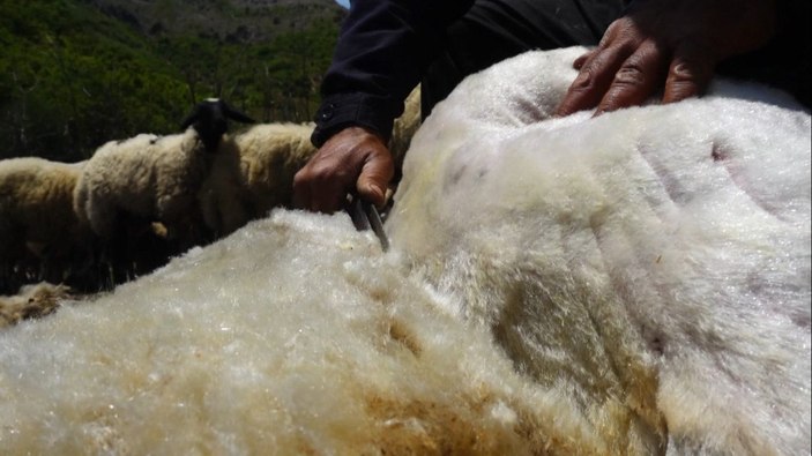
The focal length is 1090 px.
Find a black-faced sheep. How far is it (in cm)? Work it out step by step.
Location: (275, 167)
Opposite edges: (199, 197), (418, 107)
Size in pixels = √((418 - 199)² + (197 - 107)²) = 237 px
Physical size ≈ 76.3 cm
Distance from the camera = focal length · physical size / size in pixels = 1090 · 76.3 / 237 = 350.9 cm
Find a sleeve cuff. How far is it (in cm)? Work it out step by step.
Location: (354, 116)
Opposite edges: (315, 120), (402, 109)
Size in pixels = √((402 - 315)² + (120 - 109)²) = 88 px
Physical size ≈ 10.0 cm
Distance from the camera = focal length · physical size / size in pixels = 1090 · 10.0 / 88 = 123.9 cm
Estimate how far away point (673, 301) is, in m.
0.779
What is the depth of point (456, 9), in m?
1.352
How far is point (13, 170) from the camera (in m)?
4.286
